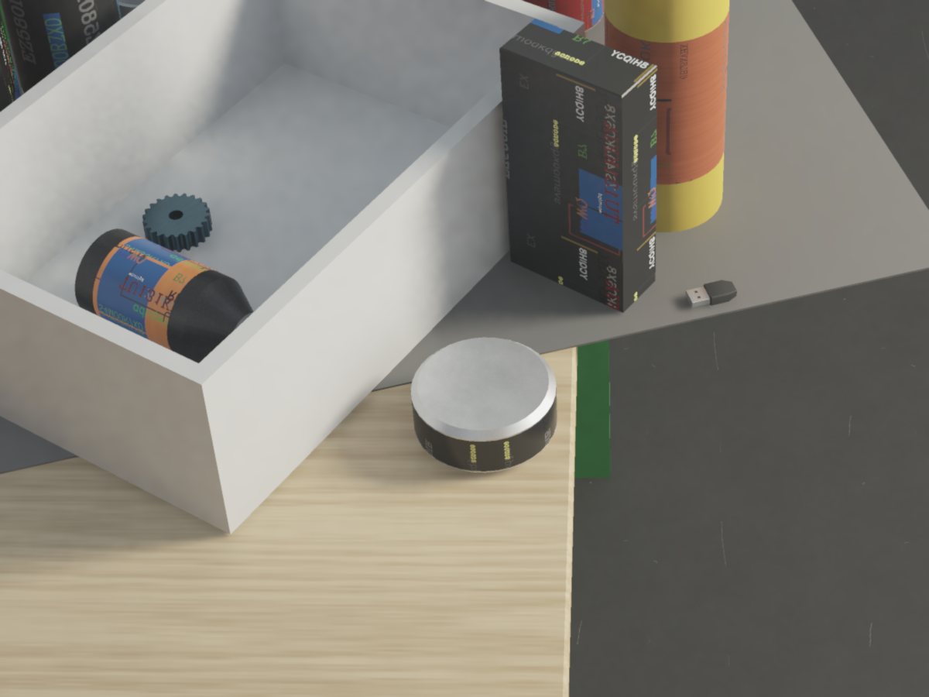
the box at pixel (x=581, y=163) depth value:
1.3 m
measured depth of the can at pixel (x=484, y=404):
1.3 m
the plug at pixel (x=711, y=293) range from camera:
1.4 m
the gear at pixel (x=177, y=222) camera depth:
1.4 m
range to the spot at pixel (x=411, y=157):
1.5 m
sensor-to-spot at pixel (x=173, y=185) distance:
1.5 m
